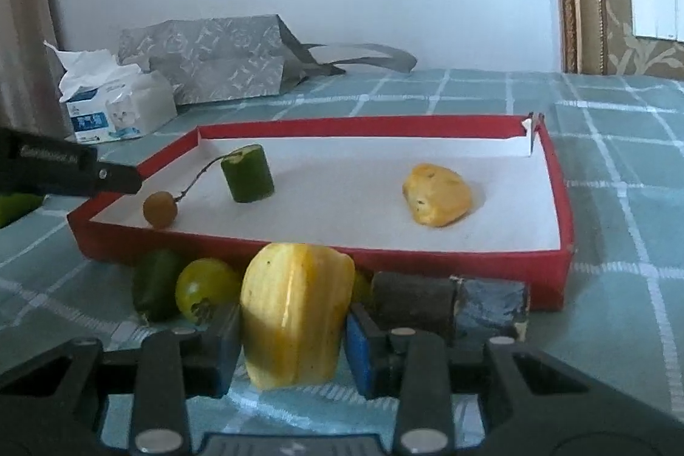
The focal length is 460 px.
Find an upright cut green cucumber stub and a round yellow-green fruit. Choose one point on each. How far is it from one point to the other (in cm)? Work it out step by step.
Upright cut green cucumber stub: at (248, 174), depth ≈ 33.5 cm
Round yellow-green fruit: at (206, 286), depth ≈ 21.6 cm
Gap across the image ≈ 6.2 cm
Depth gap = 33.5 − 21.6 = 11.9 cm
Total distance = √(gap across the image² + depth gap²) = √(6.2² + 11.9²) = 13.4 cm
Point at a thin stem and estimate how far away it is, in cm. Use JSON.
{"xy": [198, 175], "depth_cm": 41.2}
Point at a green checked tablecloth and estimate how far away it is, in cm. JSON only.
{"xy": [670, 301], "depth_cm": 16.8}
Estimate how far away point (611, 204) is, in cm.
25.6
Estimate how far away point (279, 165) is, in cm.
40.1
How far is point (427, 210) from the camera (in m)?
0.265
